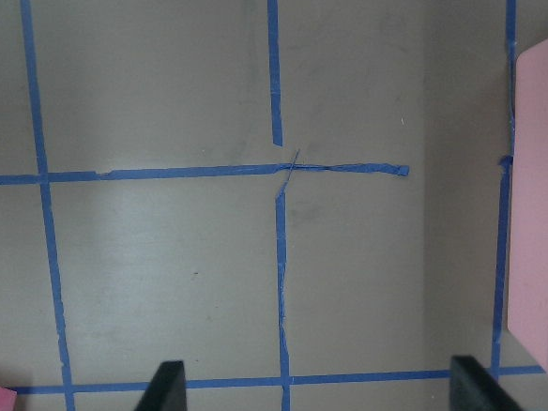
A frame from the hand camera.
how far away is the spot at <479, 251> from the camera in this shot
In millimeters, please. 462 millimeters
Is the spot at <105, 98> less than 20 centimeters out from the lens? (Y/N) N
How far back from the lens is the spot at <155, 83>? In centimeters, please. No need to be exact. 44 centimeters
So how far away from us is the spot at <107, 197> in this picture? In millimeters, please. 456 millimeters
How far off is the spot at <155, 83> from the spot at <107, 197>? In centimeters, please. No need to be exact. 13 centimeters
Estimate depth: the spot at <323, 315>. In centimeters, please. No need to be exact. 47 centimeters
